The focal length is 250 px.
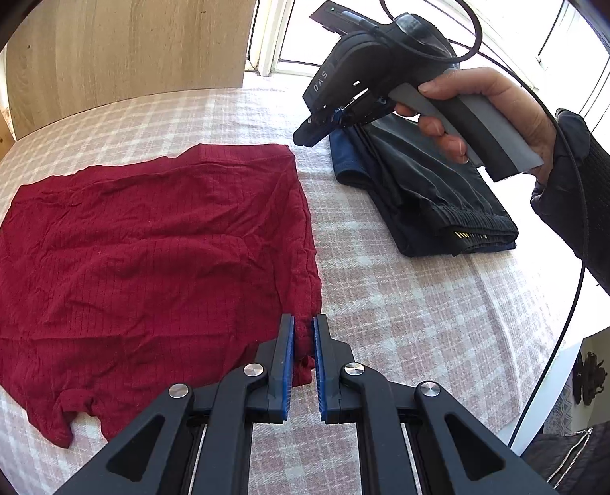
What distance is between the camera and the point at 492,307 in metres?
0.216

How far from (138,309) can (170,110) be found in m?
0.291

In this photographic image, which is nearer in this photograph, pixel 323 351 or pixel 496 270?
pixel 323 351

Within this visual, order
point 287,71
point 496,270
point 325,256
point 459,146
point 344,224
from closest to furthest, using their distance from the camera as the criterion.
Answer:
point 459,146 < point 325,256 < point 344,224 < point 496,270 < point 287,71

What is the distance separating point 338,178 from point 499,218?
21.3 cm

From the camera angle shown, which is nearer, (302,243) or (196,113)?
(302,243)

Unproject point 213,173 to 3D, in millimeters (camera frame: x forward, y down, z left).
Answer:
(210, -69, 85)

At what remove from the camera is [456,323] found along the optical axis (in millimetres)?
198

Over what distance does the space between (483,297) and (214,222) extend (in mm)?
289

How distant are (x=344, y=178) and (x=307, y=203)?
0.071 metres

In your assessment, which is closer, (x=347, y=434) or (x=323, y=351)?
(x=323, y=351)

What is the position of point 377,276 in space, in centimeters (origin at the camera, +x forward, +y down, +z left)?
(20.5, 2.5, -6.3)

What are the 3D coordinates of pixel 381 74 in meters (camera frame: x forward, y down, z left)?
(0.130, -0.118, -0.052)

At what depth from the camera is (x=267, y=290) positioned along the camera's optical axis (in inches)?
6.68

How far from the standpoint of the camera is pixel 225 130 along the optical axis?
26.7cm

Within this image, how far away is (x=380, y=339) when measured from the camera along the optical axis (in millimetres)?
174

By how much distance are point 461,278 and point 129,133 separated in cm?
44.4

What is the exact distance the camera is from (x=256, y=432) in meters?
0.120

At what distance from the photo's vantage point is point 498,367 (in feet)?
0.589

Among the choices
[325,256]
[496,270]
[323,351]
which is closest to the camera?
[323,351]

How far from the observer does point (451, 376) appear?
0.548 feet

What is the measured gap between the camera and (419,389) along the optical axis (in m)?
0.061

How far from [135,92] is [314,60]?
37.8 cm
